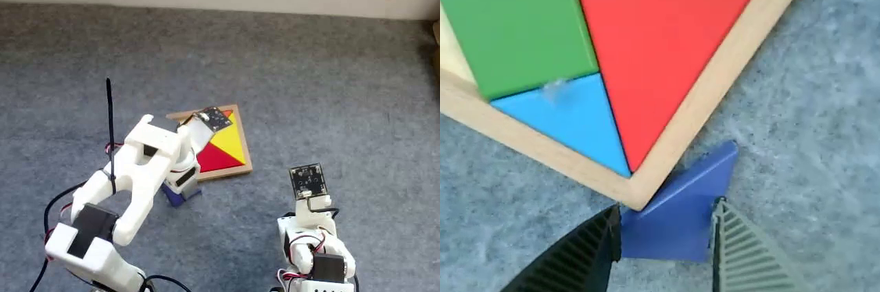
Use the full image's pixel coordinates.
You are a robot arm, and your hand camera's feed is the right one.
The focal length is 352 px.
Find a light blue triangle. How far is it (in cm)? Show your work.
Location: (574, 121)
Endpoints: (559, 141), (595, 74)
Size in pixels = √((595 − 559)² + (141 − 74)²) = 76 px
Physical size ≈ 2.4 cm
Distance from the camera = focal length × physical size ÷ size in pixels = 352 × 2.4 ÷ 76 = 11.1 cm
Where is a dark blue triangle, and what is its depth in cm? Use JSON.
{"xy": [682, 199], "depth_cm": 12.1}
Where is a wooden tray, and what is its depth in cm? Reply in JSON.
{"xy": [712, 86], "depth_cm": 10.3}
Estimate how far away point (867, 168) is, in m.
0.121
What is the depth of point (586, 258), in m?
0.100
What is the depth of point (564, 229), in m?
0.135
